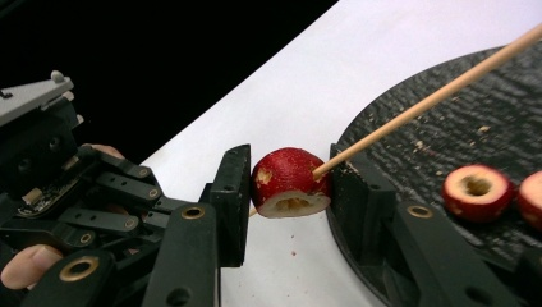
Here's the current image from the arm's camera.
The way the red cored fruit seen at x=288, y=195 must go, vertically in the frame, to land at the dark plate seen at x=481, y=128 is up.
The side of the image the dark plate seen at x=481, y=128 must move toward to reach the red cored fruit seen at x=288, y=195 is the left.
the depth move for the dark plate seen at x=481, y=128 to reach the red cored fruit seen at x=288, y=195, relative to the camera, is closer
